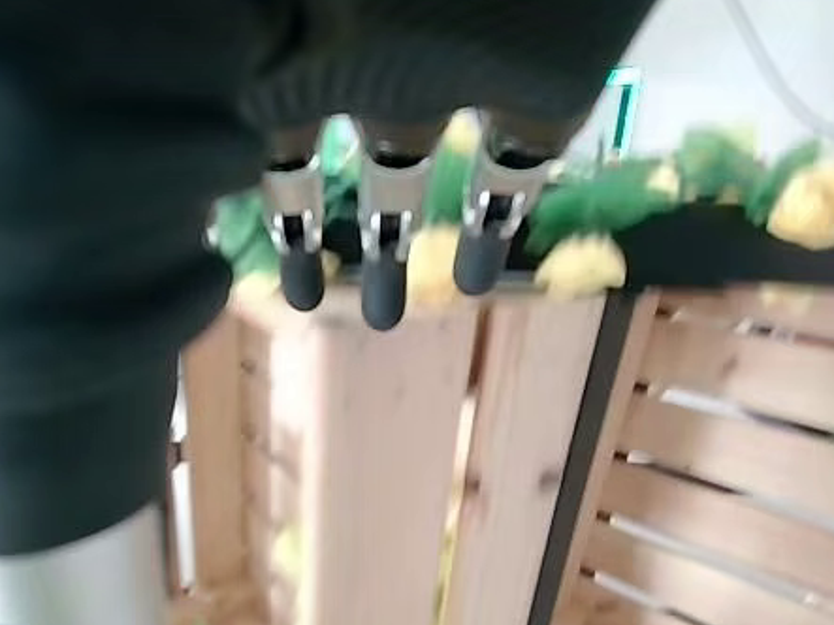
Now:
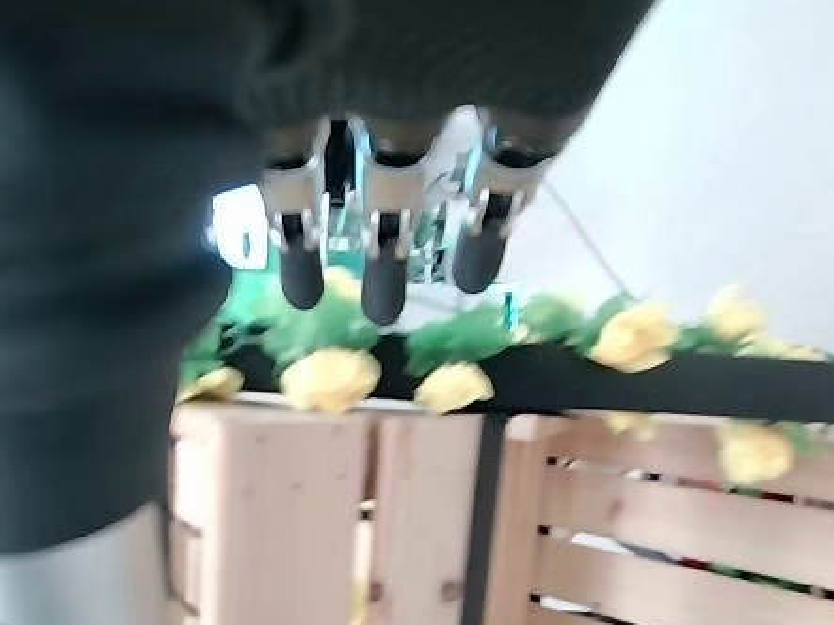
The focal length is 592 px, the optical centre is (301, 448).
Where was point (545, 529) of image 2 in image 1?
[642, 387]
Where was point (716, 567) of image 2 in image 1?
[828, 433]
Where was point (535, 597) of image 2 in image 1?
[621, 455]
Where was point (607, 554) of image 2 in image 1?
[707, 414]
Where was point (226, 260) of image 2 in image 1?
moved
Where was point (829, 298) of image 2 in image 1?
out of view
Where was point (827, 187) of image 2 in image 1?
out of view
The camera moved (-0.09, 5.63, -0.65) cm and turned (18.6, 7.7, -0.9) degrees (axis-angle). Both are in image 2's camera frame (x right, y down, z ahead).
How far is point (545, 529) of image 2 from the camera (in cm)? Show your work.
Match in image 1: (642, 387)
Lens distortion: small
Without the rotation = (642, 387) rotated by (-18.6, -7.7, 0.9) degrees = (548, 584)
Shift in y = 584 - 529 = 55 px
Pixels from centre = 584 - 448 = 136 px
Depth = (focal length × move down - pixels from centre × move ahead) / shift = (592 × 5.63 - 136 × (-0.65)) / 55 = (3332.96 - (-88.4)) / 55 = 3421.36 / 55 = 62.2 cm
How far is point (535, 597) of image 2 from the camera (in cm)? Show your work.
Match in image 1: (621, 455)
Lens distortion: small
Without the rotation = (621, 455) rotated by (-18.6, -7.7, 0.9) degrees = (538, 653)
Shift in y = 653 - 597 = 56 px
Pixels from centre = 653 - 448 = 205 px
Depth = (focal length × move down - pixels from centre × move ahead) / shift = (592 × 5.63 - 205 × (-0.65)) / 56 = (3332.96 - (-133.25)) / 56 = 3466.21 / 56 = 61.9 cm
